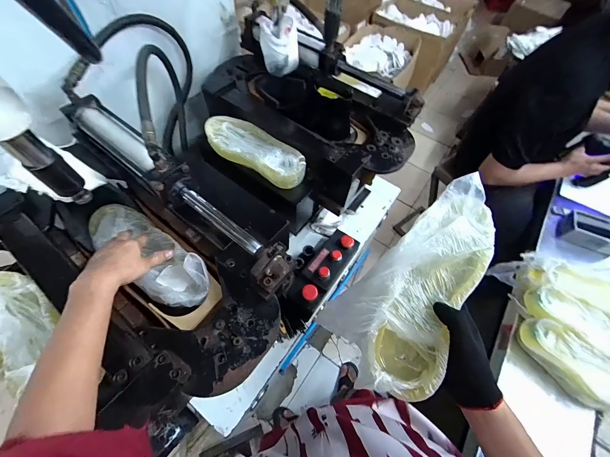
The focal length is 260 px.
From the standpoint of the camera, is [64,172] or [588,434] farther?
[588,434]

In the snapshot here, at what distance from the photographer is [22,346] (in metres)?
0.413

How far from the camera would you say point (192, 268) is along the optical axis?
0.472 metres

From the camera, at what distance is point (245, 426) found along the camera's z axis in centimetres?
120.2

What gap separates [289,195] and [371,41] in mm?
2011

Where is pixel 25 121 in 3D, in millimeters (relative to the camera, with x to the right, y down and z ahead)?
(-270, -103, 252)

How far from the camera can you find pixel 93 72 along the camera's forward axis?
2.023 ft

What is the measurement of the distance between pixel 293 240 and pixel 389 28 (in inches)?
91.71

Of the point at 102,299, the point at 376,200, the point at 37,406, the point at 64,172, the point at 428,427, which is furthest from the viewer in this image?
the point at 376,200

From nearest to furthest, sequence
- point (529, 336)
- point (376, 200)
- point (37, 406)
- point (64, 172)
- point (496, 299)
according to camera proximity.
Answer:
point (37, 406) < point (64, 172) < point (529, 336) < point (376, 200) < point (496, 299)

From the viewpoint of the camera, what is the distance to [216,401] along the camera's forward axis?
1.978 feet

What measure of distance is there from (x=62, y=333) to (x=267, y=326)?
0.851ft

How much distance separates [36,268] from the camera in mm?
434

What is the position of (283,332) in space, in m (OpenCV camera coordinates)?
(-0.056, 0.274, 0.689)

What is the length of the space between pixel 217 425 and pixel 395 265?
0.541m

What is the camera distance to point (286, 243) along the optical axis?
66.1cm

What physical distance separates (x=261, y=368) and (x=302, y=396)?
819 millimetres

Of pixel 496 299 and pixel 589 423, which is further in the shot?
pixel 496 299

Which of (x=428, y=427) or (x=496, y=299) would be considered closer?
(x=428, y=427)

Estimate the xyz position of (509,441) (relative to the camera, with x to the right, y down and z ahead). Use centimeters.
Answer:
(25.1, 26.3, 32.1)

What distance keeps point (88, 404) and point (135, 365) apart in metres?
0.080

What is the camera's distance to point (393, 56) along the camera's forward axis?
205.7 centimetres

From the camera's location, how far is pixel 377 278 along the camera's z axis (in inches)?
16.13
